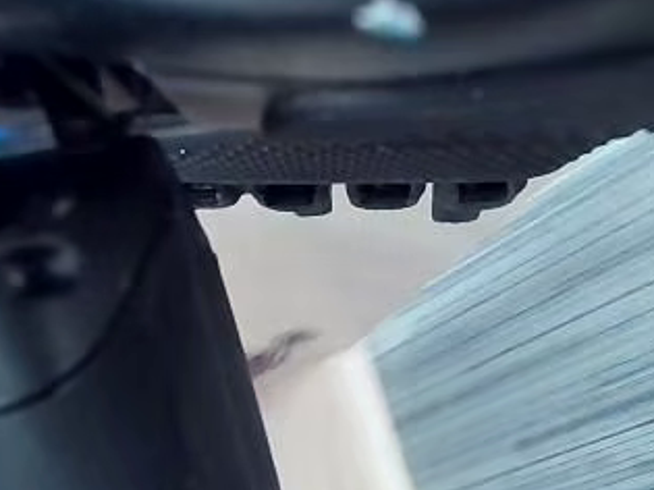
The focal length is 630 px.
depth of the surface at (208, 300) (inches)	2.6
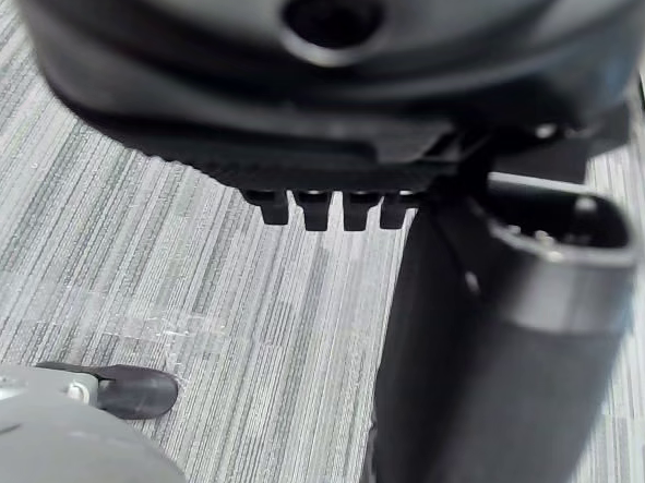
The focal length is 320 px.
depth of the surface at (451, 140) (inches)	2.1
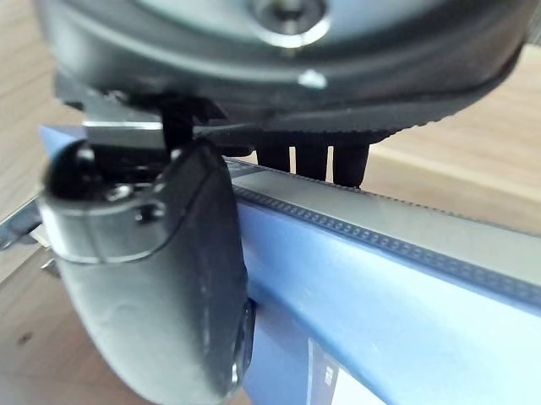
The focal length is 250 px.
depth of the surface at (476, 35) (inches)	1.6
